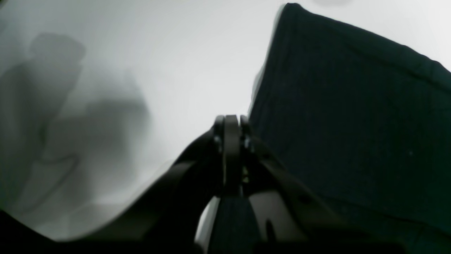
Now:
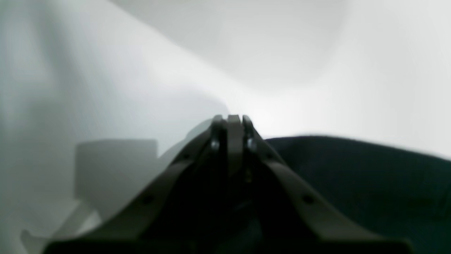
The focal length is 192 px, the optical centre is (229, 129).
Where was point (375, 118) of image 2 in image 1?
[380, 23]
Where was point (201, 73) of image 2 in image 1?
out of view
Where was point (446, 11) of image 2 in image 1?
out of view
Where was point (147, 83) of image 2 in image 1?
out of view
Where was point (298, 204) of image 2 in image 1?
on the gripper
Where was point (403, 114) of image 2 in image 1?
[395, 24]
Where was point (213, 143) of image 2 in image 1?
on the gripper
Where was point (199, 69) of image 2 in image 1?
out of view
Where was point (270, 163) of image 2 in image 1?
on the gripper
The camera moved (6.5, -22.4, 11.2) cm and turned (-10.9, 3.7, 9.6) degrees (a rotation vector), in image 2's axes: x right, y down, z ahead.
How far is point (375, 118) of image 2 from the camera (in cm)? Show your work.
In image 1: (380, 23)
Lens distortion: small
Corrected for the turn = (380, 23) rotated by (10.9, -3.7, -9.6) degrees = (357, -51)
Parallax in y = -51 - 118 = -169 px
Pixels from centre = -51 - 129 = -180 px
Depth = (focal length · move down - pixels from centre · move ahead) / parallax = (192 · (-22.4) - (-180) · 11.2) / (-169) = (-4300.8 - (-2016)) / (-169) = -2284.8 / (-169) = 13.5 cm
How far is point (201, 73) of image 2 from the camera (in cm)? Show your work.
In image 1: out of view, so can't triangulate
Depth ≈ 12.3 cm
